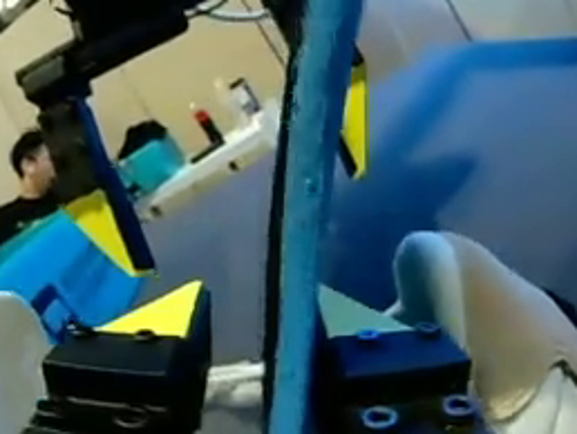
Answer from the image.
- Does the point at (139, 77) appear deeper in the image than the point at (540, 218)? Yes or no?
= yes
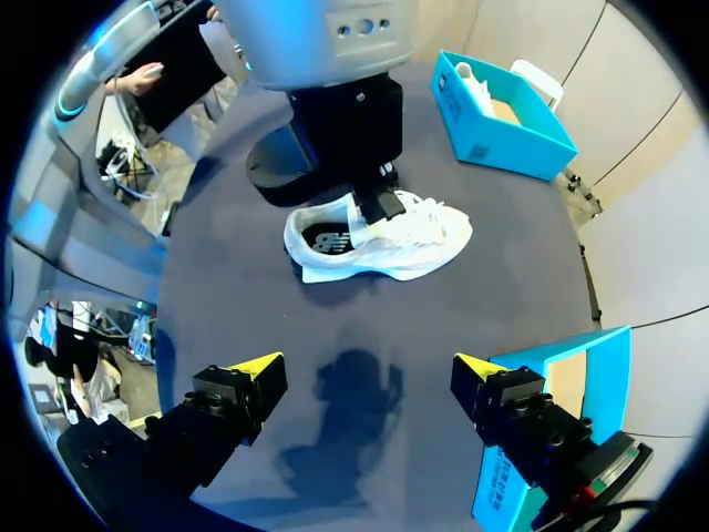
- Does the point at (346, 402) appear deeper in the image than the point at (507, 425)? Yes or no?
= yes
